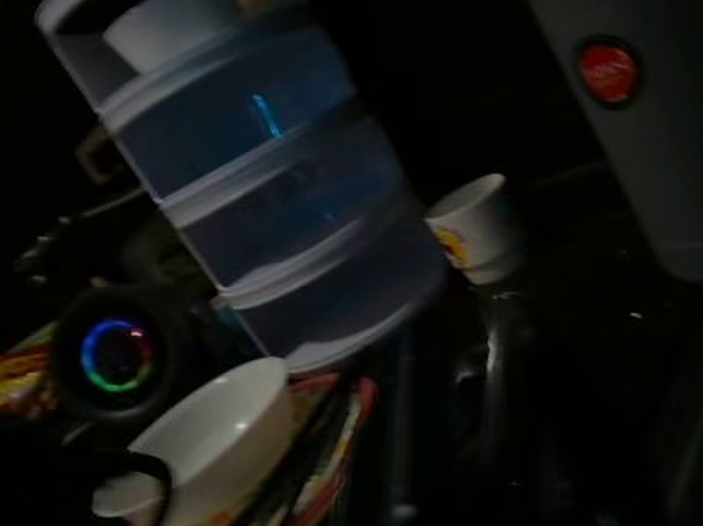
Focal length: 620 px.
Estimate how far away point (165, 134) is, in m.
0.55
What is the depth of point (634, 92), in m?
0.36
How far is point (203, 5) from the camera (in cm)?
53.2
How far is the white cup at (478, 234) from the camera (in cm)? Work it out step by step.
Physical size ≈ 7.2 cm
Edge pixels: (447, 252), (513, 215)
Size in pixels = √((513 - 447)² + (252 - 215)²) = 76 px
Distance = focal length × physical size / size in pixels = 620 × 7.2 / 76 = 58.7 cm
